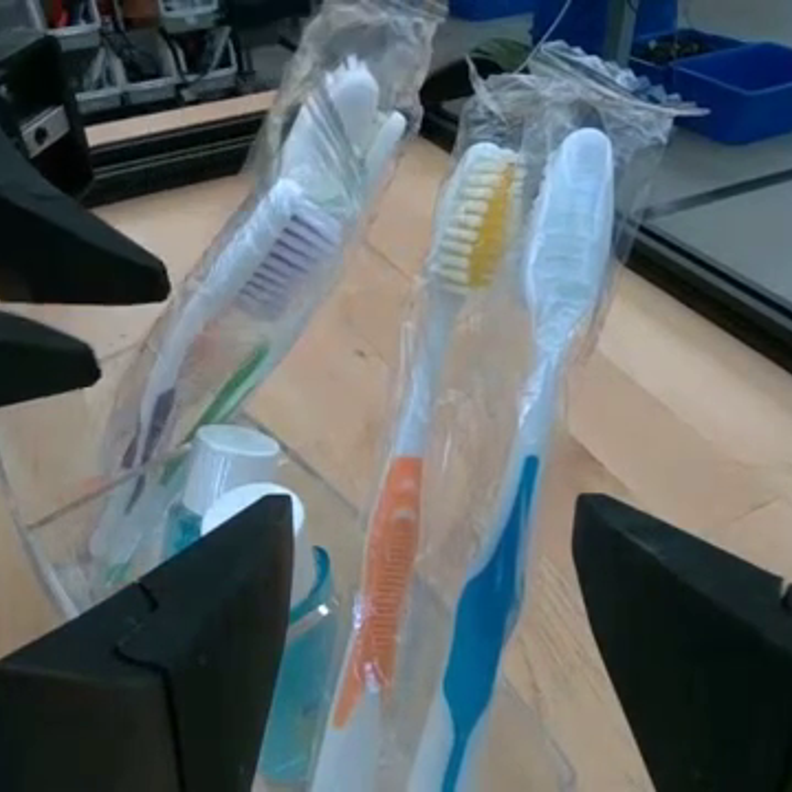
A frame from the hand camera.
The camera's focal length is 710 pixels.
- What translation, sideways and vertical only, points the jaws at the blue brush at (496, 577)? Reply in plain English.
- To point right at the blue brush at (496, 577), I need to shift 1.4 cm right and 2.3 cm down.
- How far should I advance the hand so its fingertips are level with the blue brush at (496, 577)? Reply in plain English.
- The gripper's remaining advance to be level with the blue brush at (496, 577) is 1.8 cm.
